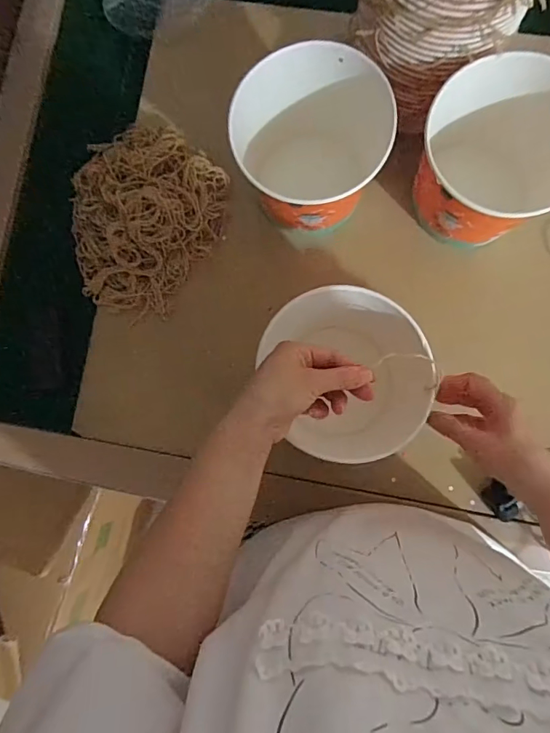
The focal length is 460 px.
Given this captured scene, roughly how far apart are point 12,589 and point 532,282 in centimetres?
100.3

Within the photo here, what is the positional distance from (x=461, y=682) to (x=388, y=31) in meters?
0.534

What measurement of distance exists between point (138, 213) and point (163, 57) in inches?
9.97

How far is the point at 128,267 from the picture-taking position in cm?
55.6

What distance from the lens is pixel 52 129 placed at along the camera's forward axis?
0.598 meters

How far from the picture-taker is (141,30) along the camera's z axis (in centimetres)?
60.6

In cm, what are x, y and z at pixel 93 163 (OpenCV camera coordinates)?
(-22.3, -25.0, 56.4)

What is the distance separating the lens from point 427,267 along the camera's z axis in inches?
23.25

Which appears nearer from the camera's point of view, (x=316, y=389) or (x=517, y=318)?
(x=316, y=389)

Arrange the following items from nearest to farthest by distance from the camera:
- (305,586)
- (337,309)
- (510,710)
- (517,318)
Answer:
(510,710)
(305,586)
(337,309)
(517,318)

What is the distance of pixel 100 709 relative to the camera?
246mm

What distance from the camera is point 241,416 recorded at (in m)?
0.343

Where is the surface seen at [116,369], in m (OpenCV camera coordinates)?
(-0.205, 0.004, 0.592)

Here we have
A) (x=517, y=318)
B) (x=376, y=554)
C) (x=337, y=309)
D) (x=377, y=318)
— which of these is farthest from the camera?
(x=517, y=318)

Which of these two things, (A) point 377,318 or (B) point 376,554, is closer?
(B) point 376,554

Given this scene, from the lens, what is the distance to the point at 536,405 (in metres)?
0.560

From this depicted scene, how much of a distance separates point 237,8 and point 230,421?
1.921 ft

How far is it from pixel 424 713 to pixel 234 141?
1.510ft

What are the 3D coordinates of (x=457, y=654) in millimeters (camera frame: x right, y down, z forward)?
(95, 150, 238)

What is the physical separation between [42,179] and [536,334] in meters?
0.653

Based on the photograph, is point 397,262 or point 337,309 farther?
point 397,262

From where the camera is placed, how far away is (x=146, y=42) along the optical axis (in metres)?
0.608

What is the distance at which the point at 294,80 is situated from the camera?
0.460 meters
